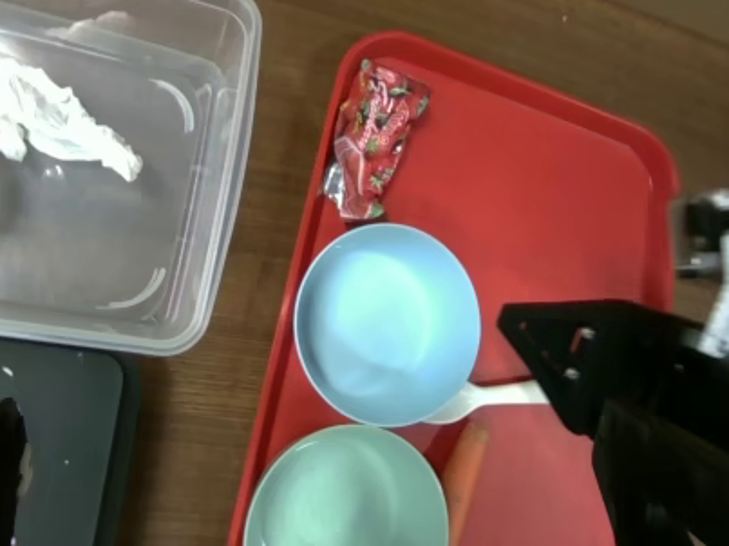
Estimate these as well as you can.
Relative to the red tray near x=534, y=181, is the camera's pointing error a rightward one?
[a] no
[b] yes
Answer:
[a] no
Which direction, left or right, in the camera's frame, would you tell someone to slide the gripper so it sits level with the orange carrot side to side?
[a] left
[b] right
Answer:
[b] right
